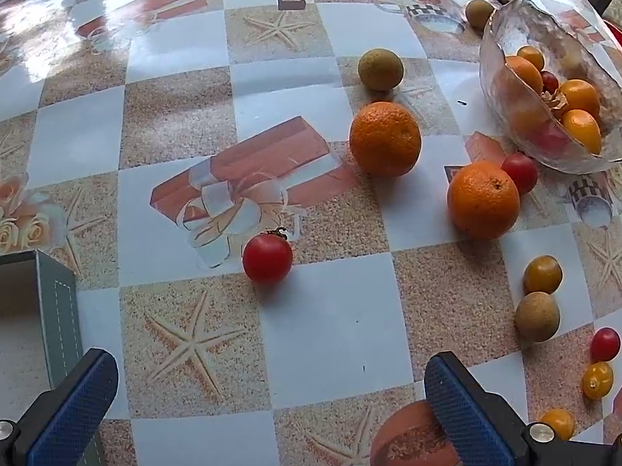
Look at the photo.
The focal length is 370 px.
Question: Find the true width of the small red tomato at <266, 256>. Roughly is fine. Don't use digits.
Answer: Twenty-one millimetres.

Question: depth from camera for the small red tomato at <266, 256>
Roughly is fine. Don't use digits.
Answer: One hundred fifty-three millimetres.

